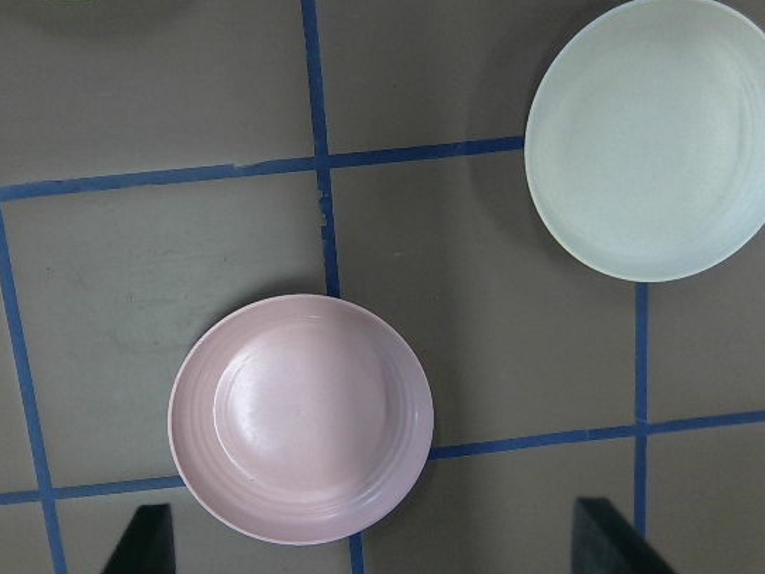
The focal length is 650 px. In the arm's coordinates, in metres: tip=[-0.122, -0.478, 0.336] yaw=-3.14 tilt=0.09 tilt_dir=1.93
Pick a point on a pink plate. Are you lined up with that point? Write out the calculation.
Pink plate: at (300, 419)
Going straight down, the gripper lands at: (320, 271)
Gap right in the image ≈ -0.016 m
Gap up in the image ≈ -0.120 m
Image right, in the arm's axes = (cos(yaw), sin(yaw)) = (cos(-3.14), sin(-3.14)) = (-1.000, -0.002)
Image up, in the arm's axes = (-sin(yaw), cos(yaw)) = (0.002, -1.000)
Move = gap right * image right + gap up * image up = -0.016 * (-1.000, -0.002) + (-0.120) * (0.002, -1.000) = (0.016, 0.120) m
Target = tip + move = (-0.122, -0.478) + (0.016, 0.120) = (-0.106, -0.358) m
Distance to move = sqrt(0.016^2 + 0.120^2) = 0.121 m
Lined up (within 0.02 m)? 0.121 >= 0.02, so no
